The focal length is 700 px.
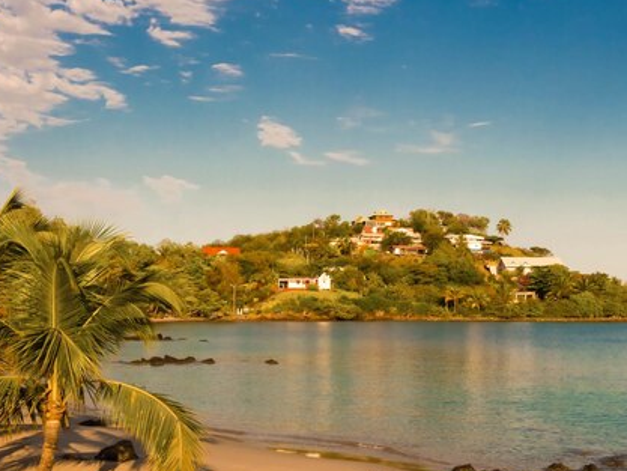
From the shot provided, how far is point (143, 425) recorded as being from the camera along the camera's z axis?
12298 mm

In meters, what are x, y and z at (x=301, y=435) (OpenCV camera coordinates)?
(-0.46, 8.01, 28.06)

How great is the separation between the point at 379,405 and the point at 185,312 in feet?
83.1

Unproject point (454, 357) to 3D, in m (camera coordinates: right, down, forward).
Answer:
(13.44, 11.57, 65.69)

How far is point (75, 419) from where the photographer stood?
1118 inches

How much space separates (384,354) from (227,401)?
107ft

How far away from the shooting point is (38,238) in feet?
40.9

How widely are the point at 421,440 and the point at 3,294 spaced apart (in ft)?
60.3

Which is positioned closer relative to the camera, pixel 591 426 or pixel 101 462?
pixel 101 462

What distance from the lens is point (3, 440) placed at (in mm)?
18796

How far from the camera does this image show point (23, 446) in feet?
59.5

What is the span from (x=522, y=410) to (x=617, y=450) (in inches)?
370

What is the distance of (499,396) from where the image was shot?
1579 inches

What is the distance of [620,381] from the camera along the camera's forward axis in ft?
161

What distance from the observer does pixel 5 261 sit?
1414 centimetres

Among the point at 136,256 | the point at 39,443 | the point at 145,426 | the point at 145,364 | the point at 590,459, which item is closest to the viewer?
the point at 145,426

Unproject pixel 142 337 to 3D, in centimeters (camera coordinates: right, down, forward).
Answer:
(-310, 186, 1292)

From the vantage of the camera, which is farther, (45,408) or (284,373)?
(284,373)

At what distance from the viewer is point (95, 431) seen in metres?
24.2

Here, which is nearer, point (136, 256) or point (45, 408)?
point (45, 408)

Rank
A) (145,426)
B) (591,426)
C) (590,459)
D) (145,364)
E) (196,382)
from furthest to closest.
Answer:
1. (145,364)
2. (196,382)
3. (591,426)
4. (590,459)
5. (145,426)

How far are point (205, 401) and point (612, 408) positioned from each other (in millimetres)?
21699

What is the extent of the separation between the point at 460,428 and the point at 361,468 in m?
10.3
